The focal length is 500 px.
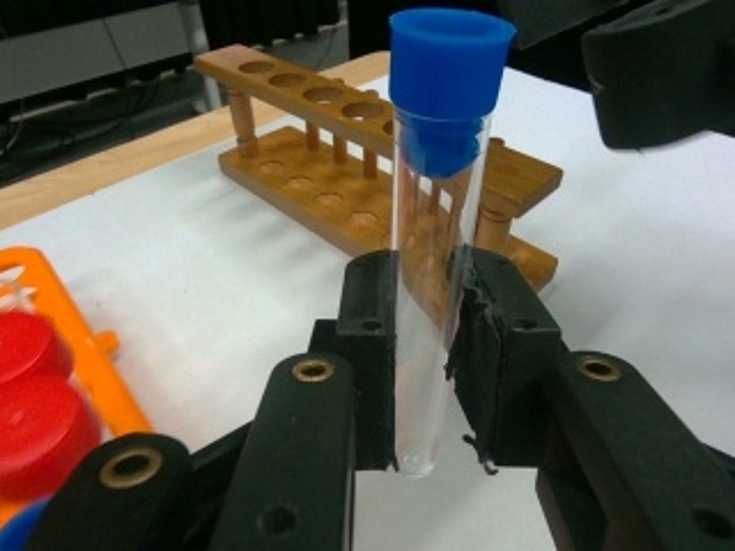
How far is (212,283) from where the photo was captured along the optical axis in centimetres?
29.1

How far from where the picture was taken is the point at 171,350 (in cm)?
25.5

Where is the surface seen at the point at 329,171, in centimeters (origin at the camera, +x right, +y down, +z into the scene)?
(-2.6, -7.3, 34.8)

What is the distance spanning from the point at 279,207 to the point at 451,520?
0.225m

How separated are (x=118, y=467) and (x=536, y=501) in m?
0.177

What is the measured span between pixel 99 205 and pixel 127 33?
1.464 m

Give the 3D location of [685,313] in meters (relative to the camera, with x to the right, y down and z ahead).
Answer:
(0.171, 0.020, 0.263)

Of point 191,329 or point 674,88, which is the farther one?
point 191,329

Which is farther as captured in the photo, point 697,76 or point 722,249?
point 722,249

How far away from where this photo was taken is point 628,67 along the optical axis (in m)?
0.082

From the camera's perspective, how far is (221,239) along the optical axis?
0.320 metres

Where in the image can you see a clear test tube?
(426, 246)

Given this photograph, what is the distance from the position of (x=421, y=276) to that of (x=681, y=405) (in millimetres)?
206

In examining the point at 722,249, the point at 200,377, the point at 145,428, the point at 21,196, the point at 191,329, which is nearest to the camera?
the point at 145,428

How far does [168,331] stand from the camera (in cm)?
26.4

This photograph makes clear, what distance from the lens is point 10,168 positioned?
1.589 m

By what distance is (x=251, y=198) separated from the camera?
352mm

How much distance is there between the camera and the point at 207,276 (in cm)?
29.4
